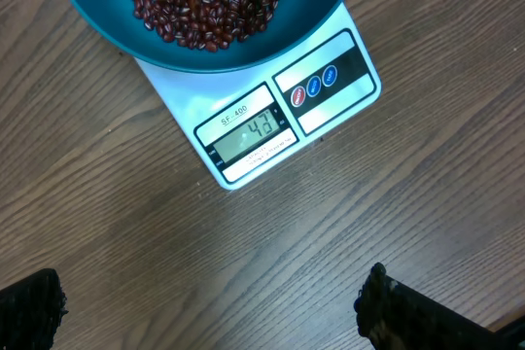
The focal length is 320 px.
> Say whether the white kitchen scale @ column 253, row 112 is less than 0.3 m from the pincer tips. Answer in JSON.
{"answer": true}
